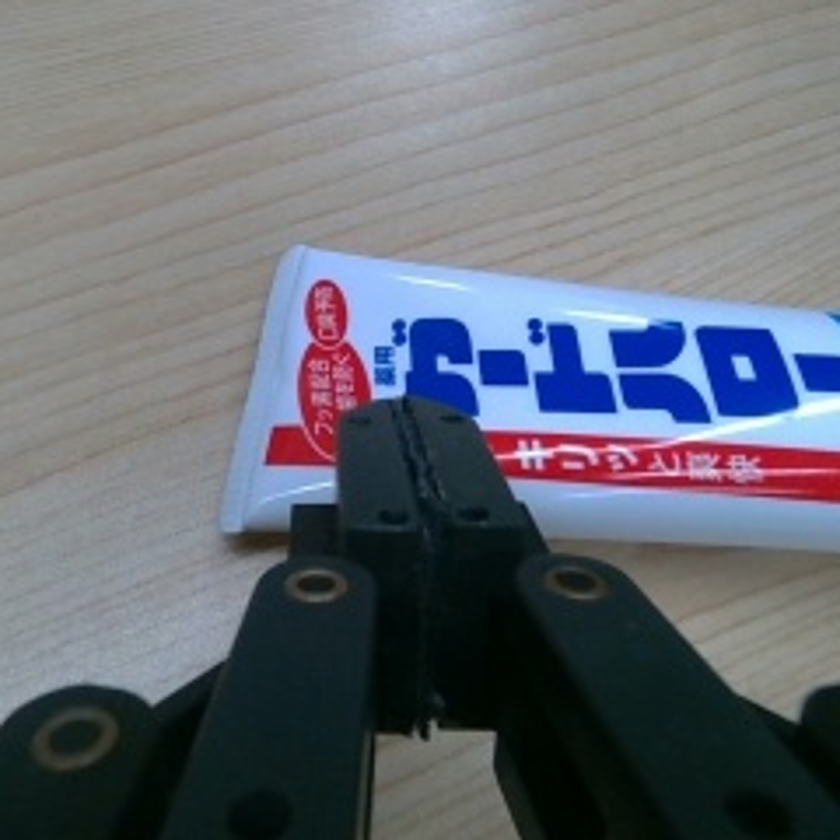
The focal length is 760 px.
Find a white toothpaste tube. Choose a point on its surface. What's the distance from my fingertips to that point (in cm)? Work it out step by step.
Where the fingertips would meet: pixel (383, 470), depth ≈ 11.4 cm
White toothpaste tube: pixel (698, 421), depth ≈ 11.8 cm
Ahead = object depth − fingertip depth = 11.8 − 11.4 = 0.4 cm
Right of the fingertips ≈ 5.0 cm
Down from the fingertips ≈ -0.7 cm
Distance = √(ahead² + right² + down²) = √(0.4² + 5.0² + (-0.7)²) = 5.1 cm
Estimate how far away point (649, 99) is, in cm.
18.8
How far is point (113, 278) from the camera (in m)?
0.159
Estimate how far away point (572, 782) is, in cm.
6.3
